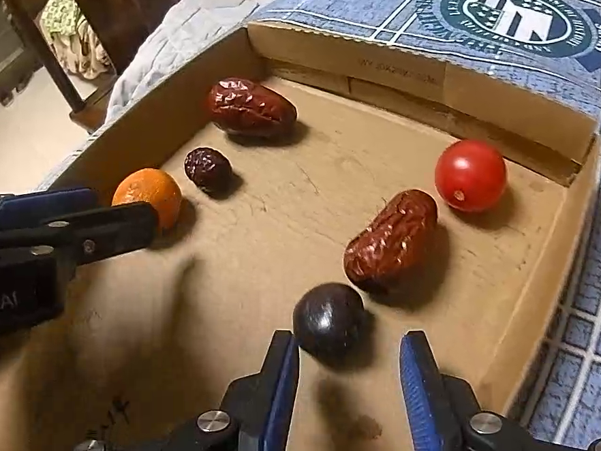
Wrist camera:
the orange at [152, 187] vs the red date at [394, 242] nearer camera: the red date
the red date at [394, 242] length: 41 millimeters
breadth of the red date at [394, 242]: 22 millimeters
depth to the dark round fruit at [330, 313]: 130 millimeters
the red date at [394, 242]–the dark round fruit at [330, 313] distance: 31 millimeters
